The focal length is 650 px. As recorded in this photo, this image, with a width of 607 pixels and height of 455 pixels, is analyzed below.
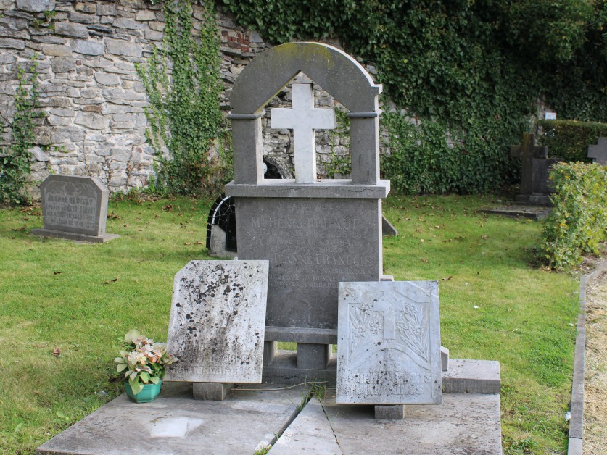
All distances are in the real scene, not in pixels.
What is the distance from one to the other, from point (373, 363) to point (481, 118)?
460 inches

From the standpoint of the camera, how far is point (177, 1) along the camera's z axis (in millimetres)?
12159

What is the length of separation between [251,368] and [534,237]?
7060 mm

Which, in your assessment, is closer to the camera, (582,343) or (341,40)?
(582,343)

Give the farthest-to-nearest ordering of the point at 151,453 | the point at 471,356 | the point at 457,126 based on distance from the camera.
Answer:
1. the point at 457,126
2. the point at 471,356
3. the point at 151,453

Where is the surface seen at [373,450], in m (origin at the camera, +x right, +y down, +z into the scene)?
(0.39, 1.23, 3.59)

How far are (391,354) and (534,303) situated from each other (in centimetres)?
334

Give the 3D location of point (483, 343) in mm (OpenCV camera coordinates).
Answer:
(1560, 1003, 5650)

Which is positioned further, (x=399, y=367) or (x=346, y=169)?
(x=346, y=169)

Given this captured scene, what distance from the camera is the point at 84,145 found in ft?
37.9

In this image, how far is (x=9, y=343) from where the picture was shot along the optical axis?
529 cm

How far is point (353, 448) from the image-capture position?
3.62 metres

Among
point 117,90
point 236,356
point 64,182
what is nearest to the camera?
point 236,356

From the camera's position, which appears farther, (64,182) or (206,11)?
(206,11)

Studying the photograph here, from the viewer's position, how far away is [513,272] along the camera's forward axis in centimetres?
804

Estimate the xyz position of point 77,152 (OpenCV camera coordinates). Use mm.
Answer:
(-3985, -1326, 11509)

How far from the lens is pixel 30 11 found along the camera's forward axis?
10.8 meters

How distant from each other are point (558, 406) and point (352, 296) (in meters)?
1.67

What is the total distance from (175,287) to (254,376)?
2.82 feet

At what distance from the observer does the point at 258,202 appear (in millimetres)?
4641

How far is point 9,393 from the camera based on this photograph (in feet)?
14.5

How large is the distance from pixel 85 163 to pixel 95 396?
7903 millimetres

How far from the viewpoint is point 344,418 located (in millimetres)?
4016
